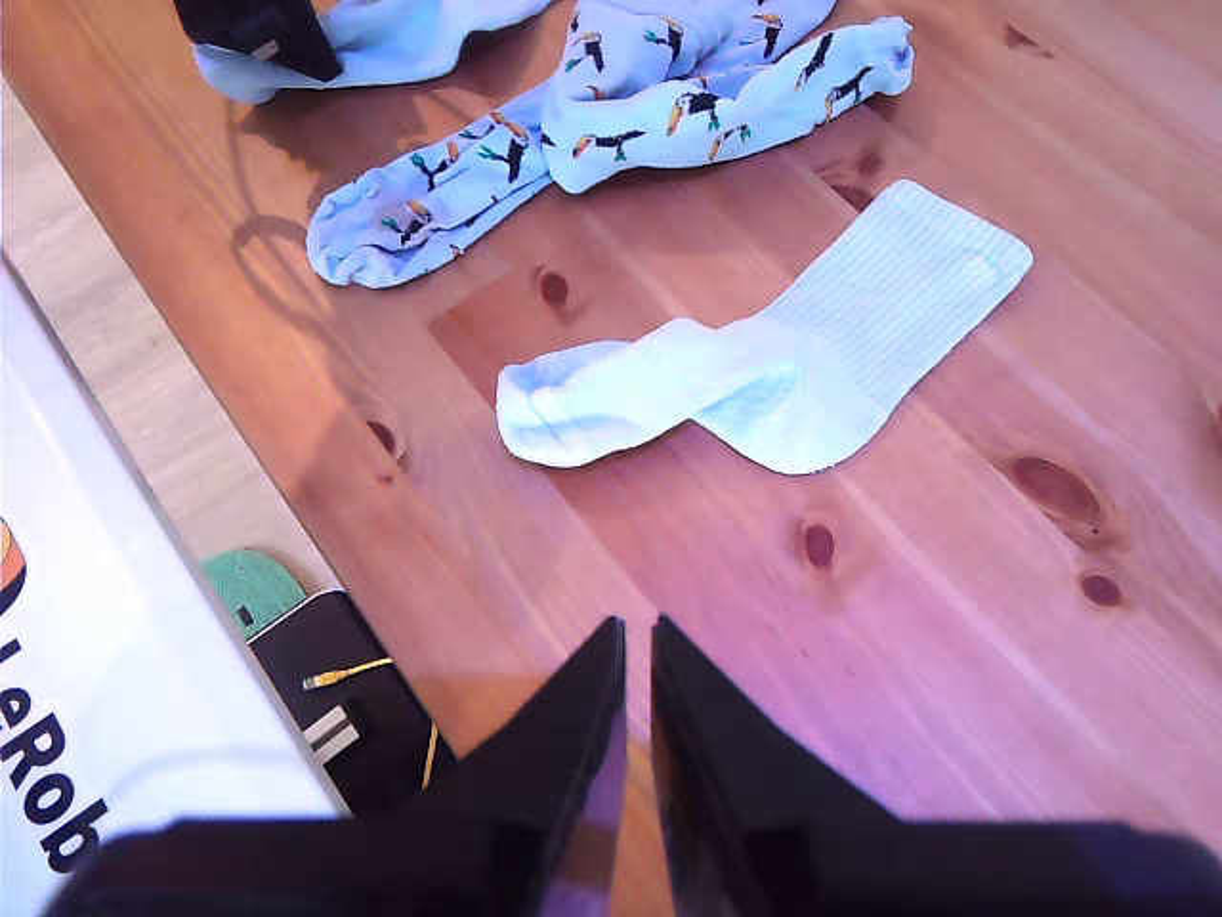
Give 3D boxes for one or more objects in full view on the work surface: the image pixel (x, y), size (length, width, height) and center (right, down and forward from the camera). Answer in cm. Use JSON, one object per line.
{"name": "white sock", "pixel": [800, 384], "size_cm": [21.8, 8.9, 3.1], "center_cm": [6.8, -4.0, 34.2]}

